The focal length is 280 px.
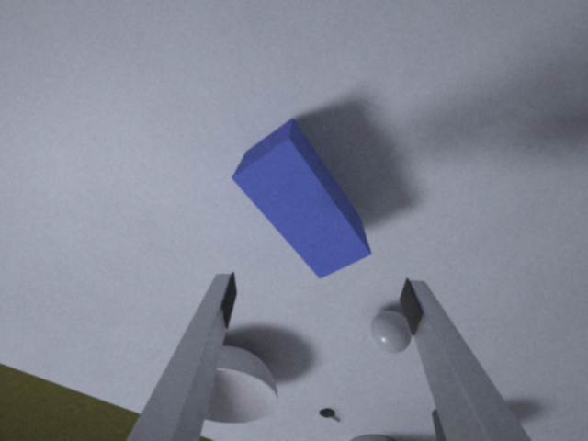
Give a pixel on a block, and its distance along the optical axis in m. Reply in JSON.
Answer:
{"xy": [302, 200], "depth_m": 0.171}

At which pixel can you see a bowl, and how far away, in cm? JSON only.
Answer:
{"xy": [241, 390], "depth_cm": 36.2}

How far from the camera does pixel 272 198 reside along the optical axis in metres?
0.171

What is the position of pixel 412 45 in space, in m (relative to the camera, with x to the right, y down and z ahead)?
(0.071, -0.104, 0.167)

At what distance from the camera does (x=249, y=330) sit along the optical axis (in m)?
0.318

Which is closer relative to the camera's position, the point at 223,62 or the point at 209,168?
the point at 223,62

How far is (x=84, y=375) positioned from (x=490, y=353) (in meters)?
0.520

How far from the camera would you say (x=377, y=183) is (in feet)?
0.708

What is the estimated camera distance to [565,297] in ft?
0.897

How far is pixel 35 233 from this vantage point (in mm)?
254

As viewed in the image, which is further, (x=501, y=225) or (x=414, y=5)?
(x=501, y=225)

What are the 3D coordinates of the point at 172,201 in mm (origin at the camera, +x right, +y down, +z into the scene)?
(-100, -15, 231)

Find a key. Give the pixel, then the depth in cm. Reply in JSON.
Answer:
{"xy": [329, 413], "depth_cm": 41.1}

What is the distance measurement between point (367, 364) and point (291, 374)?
98 millimetres

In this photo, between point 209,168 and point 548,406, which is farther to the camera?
point 548,406

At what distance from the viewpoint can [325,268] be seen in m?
0.200

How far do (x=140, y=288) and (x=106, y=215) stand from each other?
0.290 feet

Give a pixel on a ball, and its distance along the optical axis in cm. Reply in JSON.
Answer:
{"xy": [390, 332], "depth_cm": 26.1}

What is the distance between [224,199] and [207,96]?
0.078 m

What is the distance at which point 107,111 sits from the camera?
194 mm

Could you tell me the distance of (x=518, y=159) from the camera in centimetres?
20.2
